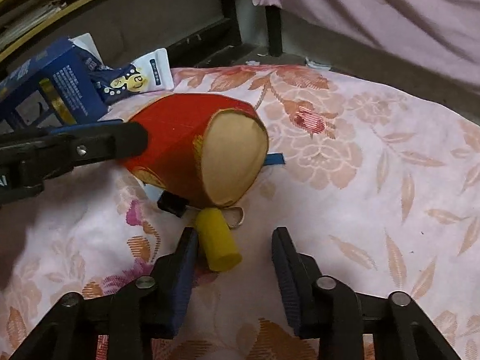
Q1. I'm wondering whether the small yellow cylinder at (218, 246) is less wide than 3cm. Answer in JSON.
A1. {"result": true}

Q2. which is deeper the small yellow cylinder at (218, 246) or the floral blanket at (396, 192)
Answer in JSON.
A2. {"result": "floral blanket"}

Q3. From the floral blanket at (396, 192), how far is the small yellow cylinder at (218, 246)? I need it in centimeters. Answer in JSON.
A3. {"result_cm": 11.0}

